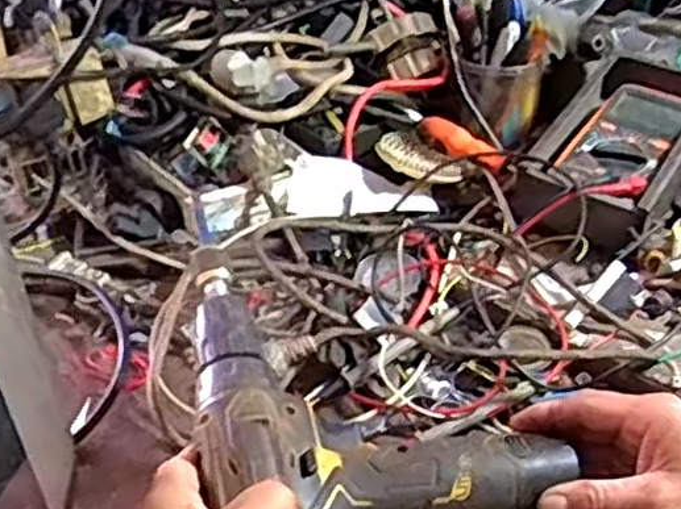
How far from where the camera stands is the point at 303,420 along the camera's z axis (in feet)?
1.551

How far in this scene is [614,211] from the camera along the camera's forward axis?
647 millimetres

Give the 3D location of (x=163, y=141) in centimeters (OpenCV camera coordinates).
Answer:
(-15.5, -10.0, 83.1)

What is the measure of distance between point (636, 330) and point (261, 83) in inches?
15.84

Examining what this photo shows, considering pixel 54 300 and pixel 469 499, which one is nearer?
pixel 469 499

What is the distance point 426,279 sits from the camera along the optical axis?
666 mm

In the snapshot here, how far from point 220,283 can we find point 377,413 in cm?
12.6

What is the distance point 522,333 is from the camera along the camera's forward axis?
60.5 centimetres

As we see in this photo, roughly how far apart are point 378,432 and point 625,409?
0.160 m

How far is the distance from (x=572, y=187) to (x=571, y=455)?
0.260 metres

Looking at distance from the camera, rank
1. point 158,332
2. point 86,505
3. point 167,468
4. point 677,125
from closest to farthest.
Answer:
point 167,468 < point 86,505 < point 158,332 < point 677,125

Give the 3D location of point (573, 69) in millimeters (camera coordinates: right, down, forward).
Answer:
(228, -181, 859)

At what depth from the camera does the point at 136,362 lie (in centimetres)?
61.9

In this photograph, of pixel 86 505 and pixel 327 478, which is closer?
pixel 327 478

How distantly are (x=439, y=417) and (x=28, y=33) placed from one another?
1.414 feet

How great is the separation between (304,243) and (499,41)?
289 mm

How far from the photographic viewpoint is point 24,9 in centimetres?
71.4

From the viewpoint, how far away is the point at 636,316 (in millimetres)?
609

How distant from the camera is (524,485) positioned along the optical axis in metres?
0.454

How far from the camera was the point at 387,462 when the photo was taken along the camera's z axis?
45.8 cm

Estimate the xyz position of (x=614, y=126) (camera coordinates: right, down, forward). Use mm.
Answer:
(236, -111, 751)

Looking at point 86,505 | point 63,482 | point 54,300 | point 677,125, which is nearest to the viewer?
point 63,482

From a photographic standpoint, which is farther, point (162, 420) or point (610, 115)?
point (610, 115)
